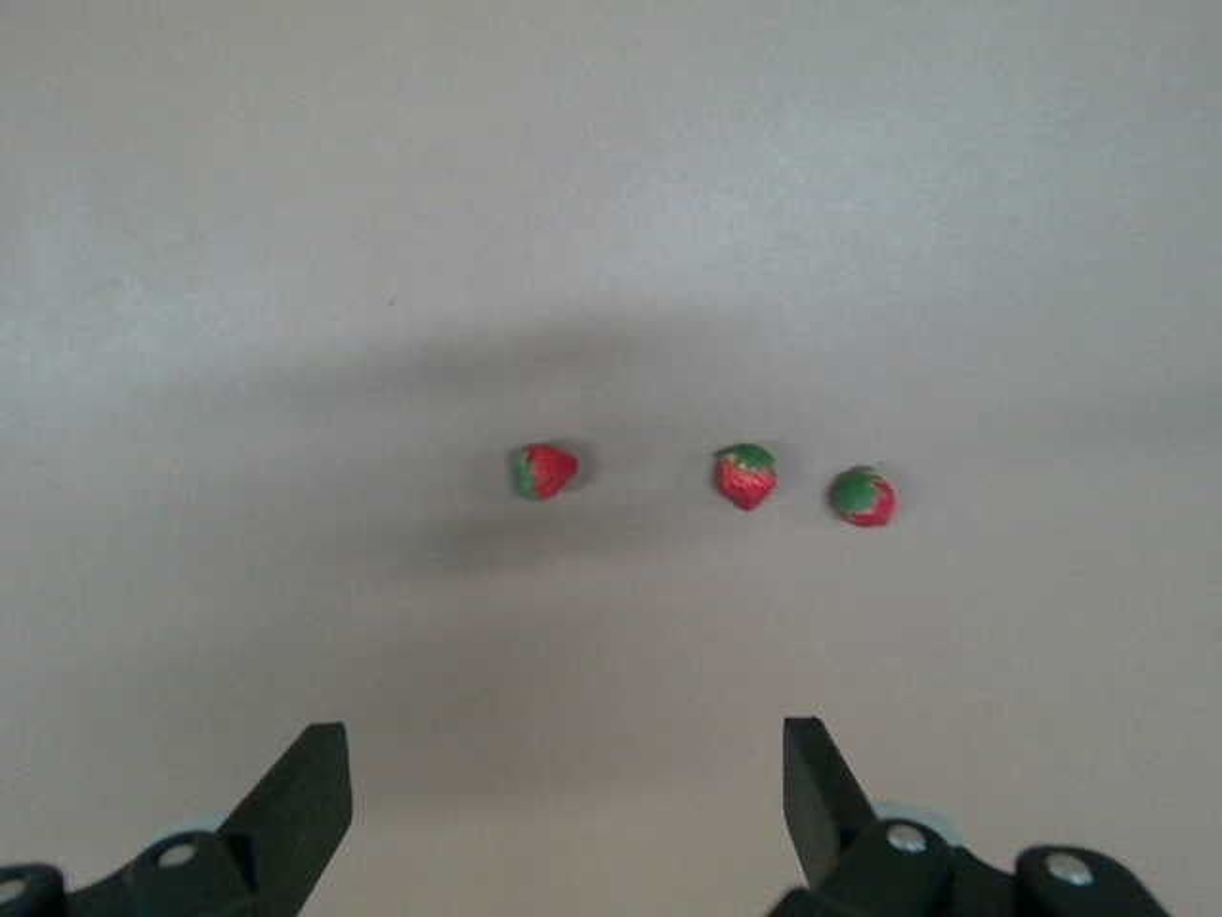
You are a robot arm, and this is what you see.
Please report the distance between the lens and the small red strawberry at x=745, y=467.
A) 7 in
B) 5 in
C) 16 in
D) 10 in
C)
